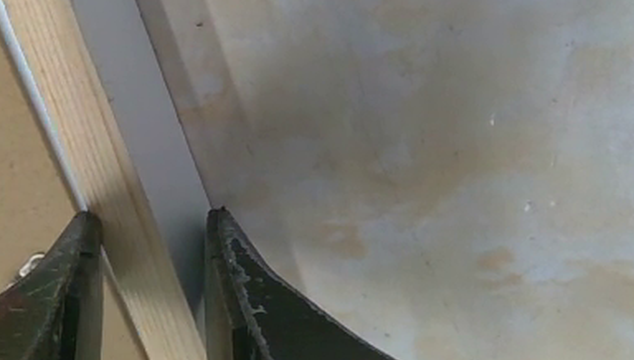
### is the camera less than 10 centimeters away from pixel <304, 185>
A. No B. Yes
A. No

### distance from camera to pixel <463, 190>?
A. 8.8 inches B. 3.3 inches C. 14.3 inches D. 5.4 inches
D. 5.4 inches

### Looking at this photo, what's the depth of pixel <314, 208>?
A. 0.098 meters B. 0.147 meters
B. 0.147 meters

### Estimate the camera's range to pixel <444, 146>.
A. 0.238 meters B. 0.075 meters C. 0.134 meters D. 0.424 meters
C. 0.134 meters

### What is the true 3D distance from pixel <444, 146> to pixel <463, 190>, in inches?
0.4 inches

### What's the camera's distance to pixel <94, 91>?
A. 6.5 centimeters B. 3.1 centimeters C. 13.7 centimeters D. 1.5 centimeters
C. 13.7 centimeters

